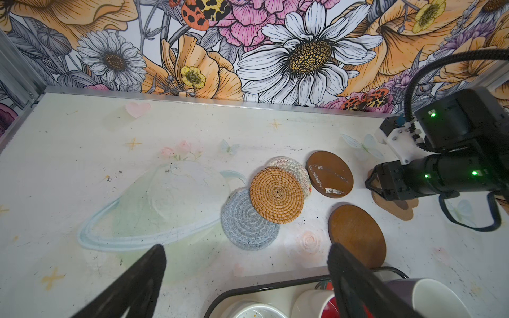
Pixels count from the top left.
In the real world, how wide is the rattan coaster at <276, 192>? Report lengths in inches. Leave out the unit.
=> 4.2
Of the blue-grey coaster at <251, 232> and the brown disc at <331, 177>, which sits deeper in the scene?
=> brown disc
What is the distance between the camera and the rattan coaster at <276, 192>? Report lengths in inches. Leave out the unit.
=> 13.9
